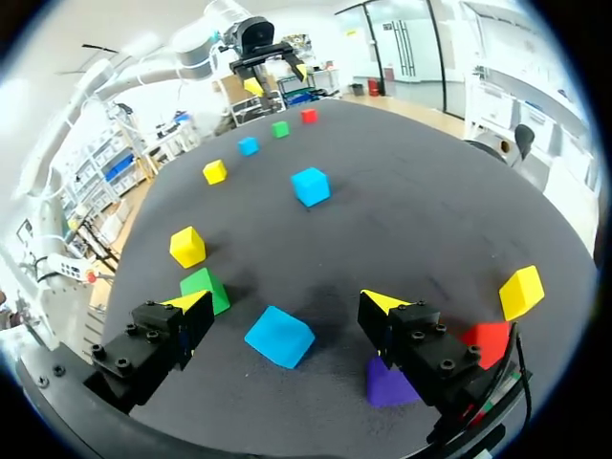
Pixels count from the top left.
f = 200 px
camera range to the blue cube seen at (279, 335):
10.5 cm
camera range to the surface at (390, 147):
28.8 cm
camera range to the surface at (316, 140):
37.1 cm
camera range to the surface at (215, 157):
46.1 cm
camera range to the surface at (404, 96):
301.0 cm
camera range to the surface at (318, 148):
33.8 cm
